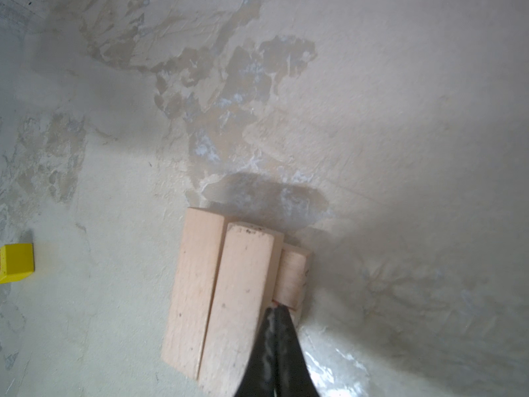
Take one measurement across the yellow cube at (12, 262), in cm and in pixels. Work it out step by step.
Physical span ≈ 3.3 cm
Endpoints: (11, 244), (14, 281)
Apparent span = √((14 − 11)² + (281 − 244)²) = 37 px
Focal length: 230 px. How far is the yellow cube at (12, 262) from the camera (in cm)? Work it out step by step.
Distance from the camera = focal length × physical span / apparent span = 230 × 3.3 / 37 = 20.5 cm
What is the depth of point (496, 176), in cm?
9.4
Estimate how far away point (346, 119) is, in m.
0.119
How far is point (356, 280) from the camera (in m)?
0.110
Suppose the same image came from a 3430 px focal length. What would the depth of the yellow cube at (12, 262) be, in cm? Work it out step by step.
Distance from the camera = focal length × physical span / apparent span = 3430 × 3.3 / 37 = 305.9 cm
